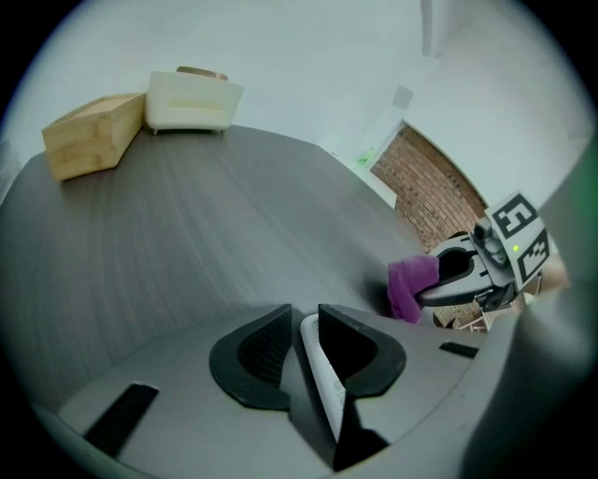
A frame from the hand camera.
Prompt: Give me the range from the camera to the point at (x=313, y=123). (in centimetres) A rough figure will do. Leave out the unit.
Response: 62

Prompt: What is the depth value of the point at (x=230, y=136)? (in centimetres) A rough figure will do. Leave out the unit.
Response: 31

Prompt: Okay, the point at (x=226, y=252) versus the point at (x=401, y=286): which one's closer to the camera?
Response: point at (x=226, y=252)

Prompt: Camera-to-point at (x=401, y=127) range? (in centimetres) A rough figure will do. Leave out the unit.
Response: 107

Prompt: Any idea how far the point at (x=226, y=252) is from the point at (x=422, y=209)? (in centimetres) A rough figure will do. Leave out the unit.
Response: 182

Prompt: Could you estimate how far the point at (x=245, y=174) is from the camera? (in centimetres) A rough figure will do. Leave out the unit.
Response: 22

